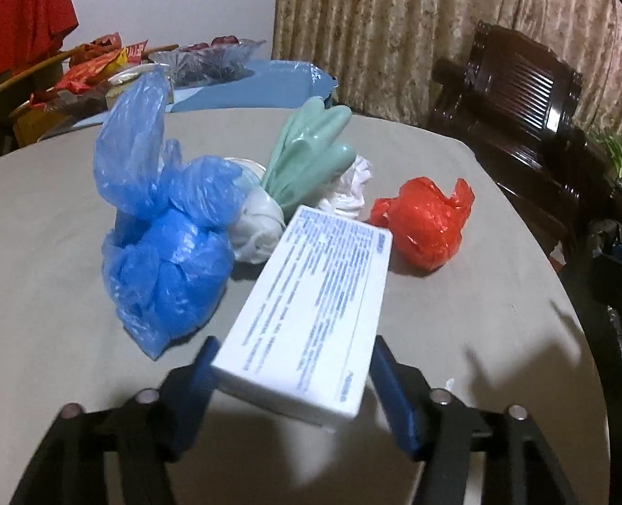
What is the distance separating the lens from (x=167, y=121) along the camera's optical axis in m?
0.337

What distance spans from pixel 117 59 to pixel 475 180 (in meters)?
0.701

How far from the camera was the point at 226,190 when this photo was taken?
12.9cm

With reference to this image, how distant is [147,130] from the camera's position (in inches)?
4.45

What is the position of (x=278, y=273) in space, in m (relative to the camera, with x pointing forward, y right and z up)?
(0.124, -0.014, -0.009)

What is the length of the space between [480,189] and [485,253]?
12.1 cm

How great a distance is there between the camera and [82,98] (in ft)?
1.103

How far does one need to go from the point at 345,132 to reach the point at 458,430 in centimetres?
33.2

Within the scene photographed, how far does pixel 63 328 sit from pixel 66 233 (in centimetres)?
10.2

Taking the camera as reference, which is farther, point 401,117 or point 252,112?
point 401,117

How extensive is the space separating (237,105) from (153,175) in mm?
329

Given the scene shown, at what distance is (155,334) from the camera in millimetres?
115

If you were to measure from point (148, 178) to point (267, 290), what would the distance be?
7.9 centimetres

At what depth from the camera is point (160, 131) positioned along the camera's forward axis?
0.409 feet

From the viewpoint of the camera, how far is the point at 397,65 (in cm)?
164.3

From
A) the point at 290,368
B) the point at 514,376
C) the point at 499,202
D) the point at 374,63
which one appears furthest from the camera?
the point at 374,63

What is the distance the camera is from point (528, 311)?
16.4cm

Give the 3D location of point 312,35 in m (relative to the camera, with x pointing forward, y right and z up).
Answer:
(1.773, 0.041, 1.726)

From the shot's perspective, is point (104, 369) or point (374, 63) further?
point (374, 63)

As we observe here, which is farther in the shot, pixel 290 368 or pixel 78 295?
pixel 78 295

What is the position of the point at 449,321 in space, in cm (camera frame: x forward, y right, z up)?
(15.3, 8.4, -4.0)

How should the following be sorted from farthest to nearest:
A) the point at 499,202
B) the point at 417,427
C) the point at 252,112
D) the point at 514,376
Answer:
the point at 252,112 > the point at 499,202 > the point at 514,376 > the point at 417,427

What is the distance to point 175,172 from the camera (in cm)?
13.0
